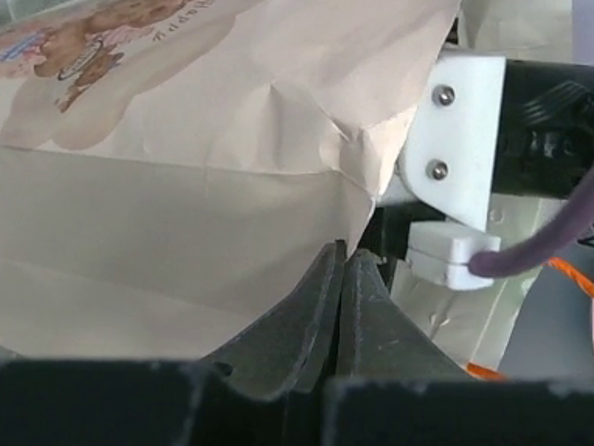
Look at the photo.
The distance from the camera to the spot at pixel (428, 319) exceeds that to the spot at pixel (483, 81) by 8.9 cm.
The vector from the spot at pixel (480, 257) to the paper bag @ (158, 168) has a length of 8.6 cm.
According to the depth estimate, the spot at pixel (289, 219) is 15.4 cm from the camera.
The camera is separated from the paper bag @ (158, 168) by 16.4 cm.
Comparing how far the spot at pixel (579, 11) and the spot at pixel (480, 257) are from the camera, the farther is the spot at pixel (579, 11).
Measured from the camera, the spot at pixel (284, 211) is 15.4 cm away.
